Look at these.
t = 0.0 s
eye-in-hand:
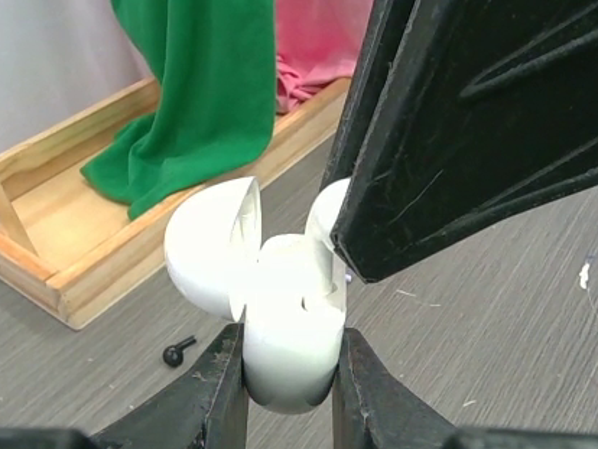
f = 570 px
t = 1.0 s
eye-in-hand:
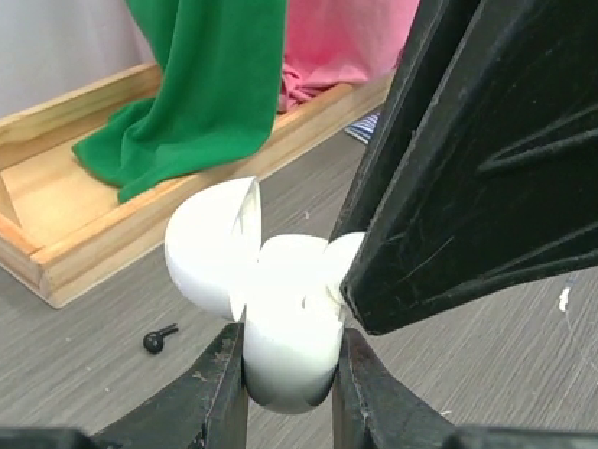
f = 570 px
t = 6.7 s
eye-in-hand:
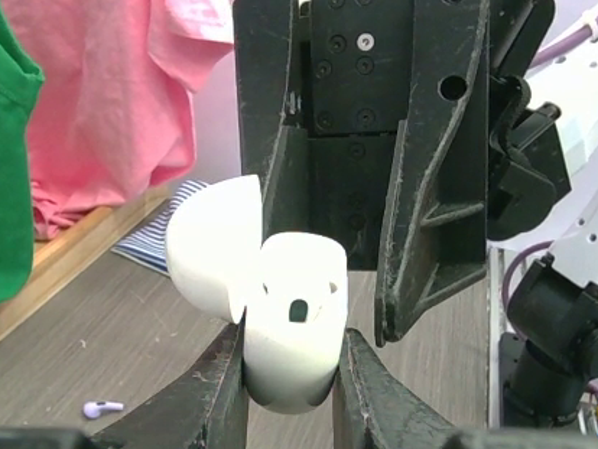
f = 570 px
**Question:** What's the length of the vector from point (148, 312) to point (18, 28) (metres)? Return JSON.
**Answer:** {"estimate_m": 0.35}

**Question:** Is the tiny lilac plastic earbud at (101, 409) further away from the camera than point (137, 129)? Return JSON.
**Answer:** {"estimate": false}

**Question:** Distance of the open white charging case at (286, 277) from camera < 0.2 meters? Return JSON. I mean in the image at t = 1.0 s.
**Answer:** {"estimate": true}

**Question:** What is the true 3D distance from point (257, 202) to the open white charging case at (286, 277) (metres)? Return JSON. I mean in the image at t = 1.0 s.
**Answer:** {"estimate_m": 0.03}

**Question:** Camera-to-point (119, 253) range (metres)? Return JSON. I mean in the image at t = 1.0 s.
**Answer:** {"estimate_m": 0.48}

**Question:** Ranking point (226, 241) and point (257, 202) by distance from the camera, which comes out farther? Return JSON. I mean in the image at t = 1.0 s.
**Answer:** {"estimate": "point (257, 202)"}

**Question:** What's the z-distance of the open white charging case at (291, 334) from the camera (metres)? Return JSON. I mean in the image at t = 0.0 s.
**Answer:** {"estimate_m": 0.11}

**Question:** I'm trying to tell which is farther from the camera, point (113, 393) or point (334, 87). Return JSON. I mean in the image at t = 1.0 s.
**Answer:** {"estimate": "point (334, 87)"}

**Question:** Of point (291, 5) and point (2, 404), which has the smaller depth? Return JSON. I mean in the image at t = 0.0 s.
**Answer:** {"estimate": "point (2, 404)"}

